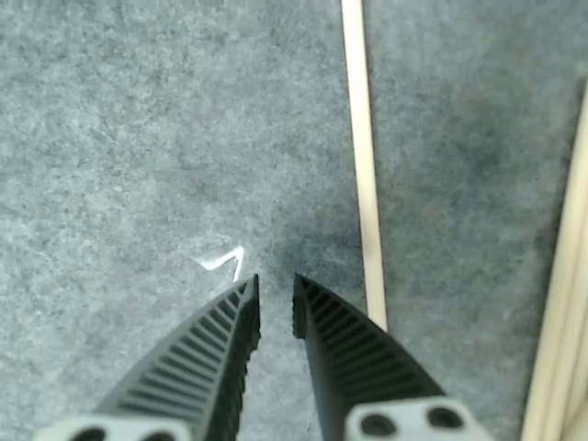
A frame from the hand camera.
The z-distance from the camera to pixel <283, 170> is 13.2 centimeters.
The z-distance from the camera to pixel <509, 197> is 13.0 centimeters.
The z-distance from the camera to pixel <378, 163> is 13.0 centimeters.
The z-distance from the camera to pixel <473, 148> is 12.8 centimeters.
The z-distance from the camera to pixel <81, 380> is 14.7 centimeters.
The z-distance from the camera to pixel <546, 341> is 13.5 centimeters.
